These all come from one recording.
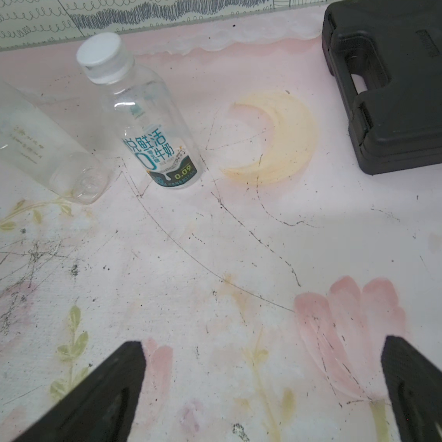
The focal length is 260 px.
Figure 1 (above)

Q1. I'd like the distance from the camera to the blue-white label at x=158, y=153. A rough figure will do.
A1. The z-distance from the camera to the blue-white label at x=158, y=153 is 275 millimetres.

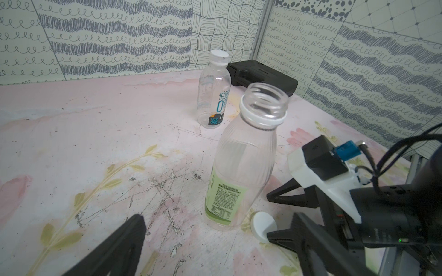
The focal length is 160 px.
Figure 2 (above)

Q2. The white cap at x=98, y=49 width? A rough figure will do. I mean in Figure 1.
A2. A grasp on the white cap at x=98, y=49 requires a jaw opening of about 38 millimetres.

